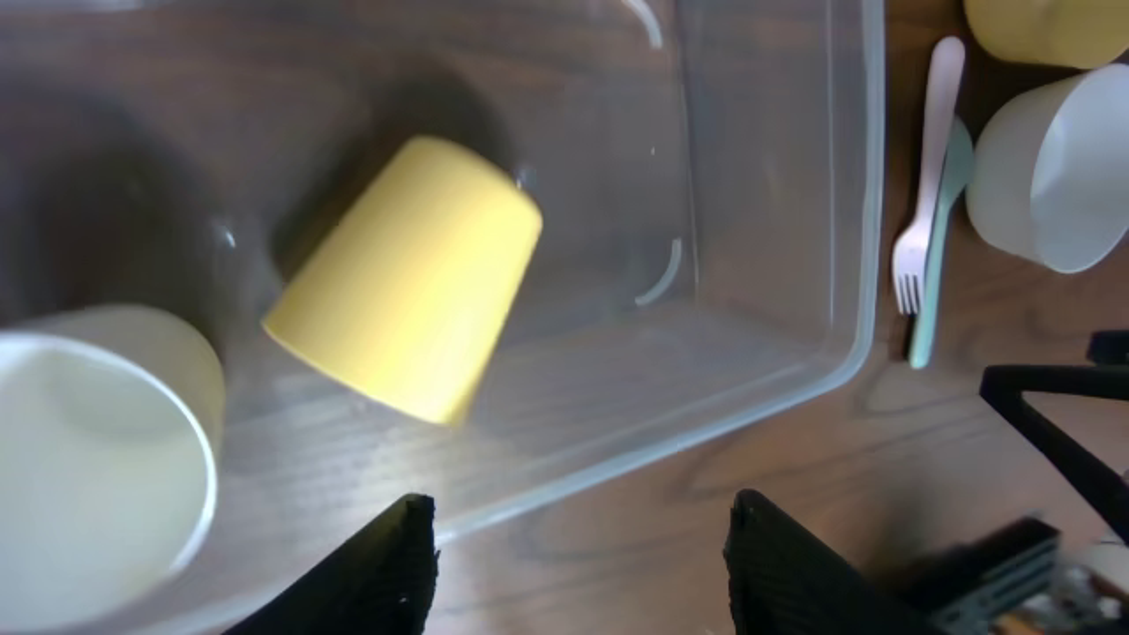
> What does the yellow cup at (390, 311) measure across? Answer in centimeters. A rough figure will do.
6 cm.
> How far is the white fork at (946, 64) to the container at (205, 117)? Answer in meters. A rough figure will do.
0.38 m.
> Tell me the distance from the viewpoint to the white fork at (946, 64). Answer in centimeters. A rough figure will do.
33 cm.
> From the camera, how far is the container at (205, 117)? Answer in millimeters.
203 mm.
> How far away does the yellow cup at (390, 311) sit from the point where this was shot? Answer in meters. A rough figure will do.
0.17 m.
